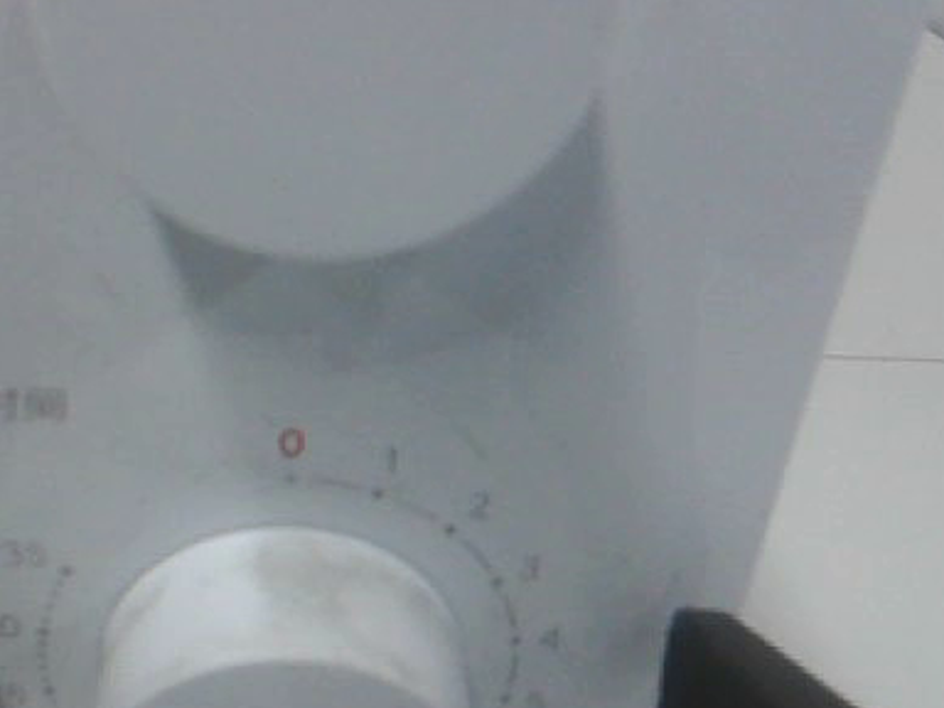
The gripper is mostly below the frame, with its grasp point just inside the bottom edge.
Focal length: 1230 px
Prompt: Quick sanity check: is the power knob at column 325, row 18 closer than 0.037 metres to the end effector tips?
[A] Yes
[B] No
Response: B

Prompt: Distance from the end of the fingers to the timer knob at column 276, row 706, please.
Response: 1.7 centimetres

